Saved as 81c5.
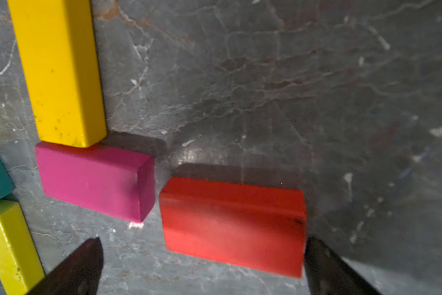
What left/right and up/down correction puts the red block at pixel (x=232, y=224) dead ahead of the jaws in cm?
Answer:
right: 0.8 cm, up: 1.2 cm
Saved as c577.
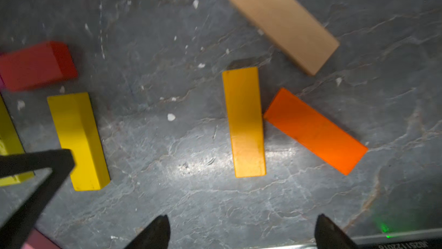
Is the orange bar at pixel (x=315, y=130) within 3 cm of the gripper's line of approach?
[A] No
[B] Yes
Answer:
[A]
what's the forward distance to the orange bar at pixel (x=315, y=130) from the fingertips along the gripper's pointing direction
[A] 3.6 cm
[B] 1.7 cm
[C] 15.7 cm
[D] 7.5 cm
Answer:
[D]
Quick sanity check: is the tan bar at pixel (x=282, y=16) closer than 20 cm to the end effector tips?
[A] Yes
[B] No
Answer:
[A]
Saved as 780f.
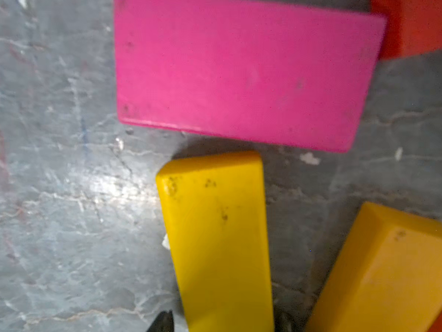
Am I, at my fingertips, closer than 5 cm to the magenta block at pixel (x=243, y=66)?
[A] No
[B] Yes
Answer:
[A]
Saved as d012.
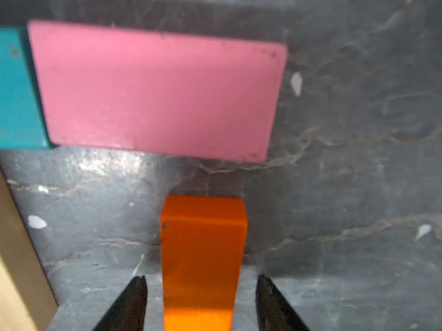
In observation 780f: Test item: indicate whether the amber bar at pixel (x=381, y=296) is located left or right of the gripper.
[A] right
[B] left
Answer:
[A]
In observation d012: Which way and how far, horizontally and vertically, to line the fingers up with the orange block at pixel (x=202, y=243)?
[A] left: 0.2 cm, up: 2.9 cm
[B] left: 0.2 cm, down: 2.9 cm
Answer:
[A]
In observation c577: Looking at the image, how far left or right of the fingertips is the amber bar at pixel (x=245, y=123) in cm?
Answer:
left: 0.3 cm
